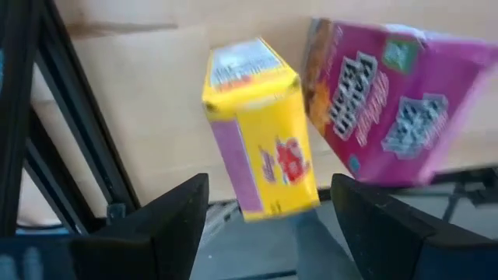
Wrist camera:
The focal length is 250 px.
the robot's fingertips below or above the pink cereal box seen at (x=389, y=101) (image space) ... Below
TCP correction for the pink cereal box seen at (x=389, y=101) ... Right: 5.3 cm, then up: 3.4 cm
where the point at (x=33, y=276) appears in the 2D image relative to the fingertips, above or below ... Below
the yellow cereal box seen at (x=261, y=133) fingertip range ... 2.4 cm
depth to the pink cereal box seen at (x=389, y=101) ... 11.4 cm
